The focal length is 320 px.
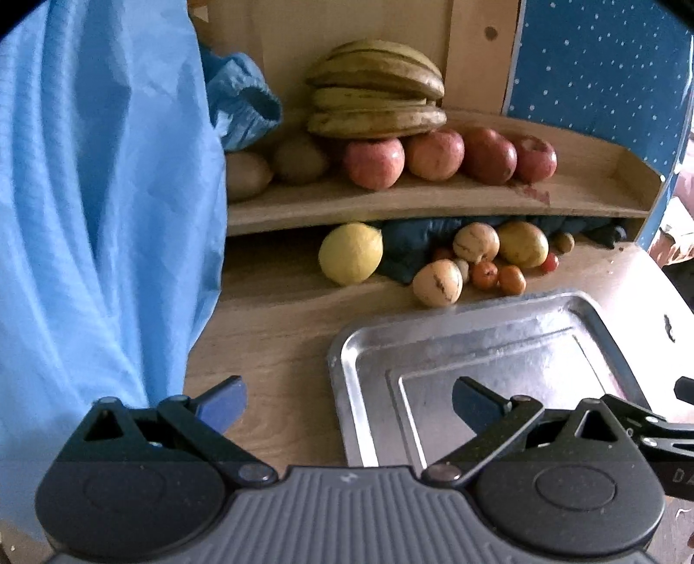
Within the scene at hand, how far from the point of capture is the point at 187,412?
82mm

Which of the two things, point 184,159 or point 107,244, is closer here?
point 107,244

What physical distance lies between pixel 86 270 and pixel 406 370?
237 mm

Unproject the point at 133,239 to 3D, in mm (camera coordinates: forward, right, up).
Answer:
(191, -156, 44)

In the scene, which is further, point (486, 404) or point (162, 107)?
point (162, 107)

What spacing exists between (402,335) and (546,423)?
0.654 feet

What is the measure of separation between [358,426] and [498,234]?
0.838 ft

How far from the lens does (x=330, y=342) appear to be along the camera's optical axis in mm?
257

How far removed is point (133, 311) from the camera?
0.19m

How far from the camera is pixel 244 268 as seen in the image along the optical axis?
33.5cm

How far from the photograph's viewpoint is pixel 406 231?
316 mm

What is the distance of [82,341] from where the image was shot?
0.12m

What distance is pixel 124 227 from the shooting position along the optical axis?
0.18 m

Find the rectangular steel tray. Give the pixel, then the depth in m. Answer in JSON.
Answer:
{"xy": [347, 391], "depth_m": 0.228}

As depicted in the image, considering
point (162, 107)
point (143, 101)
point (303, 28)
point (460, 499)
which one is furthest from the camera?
point (303, 28)

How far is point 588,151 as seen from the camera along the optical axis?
36.8cm

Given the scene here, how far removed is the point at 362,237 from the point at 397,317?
0.08 metres

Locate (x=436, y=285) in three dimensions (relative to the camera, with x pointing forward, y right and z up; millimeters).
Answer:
(272, 76, 12)
